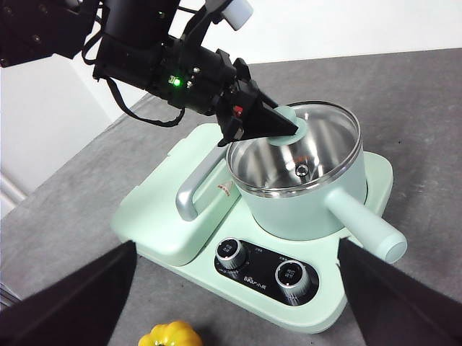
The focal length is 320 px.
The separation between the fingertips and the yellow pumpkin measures 289 millimetres.
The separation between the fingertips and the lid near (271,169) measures 283 millimetres.
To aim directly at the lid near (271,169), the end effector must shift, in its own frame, down.
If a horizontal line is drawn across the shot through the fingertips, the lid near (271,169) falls above it.
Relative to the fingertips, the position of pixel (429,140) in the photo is higher.
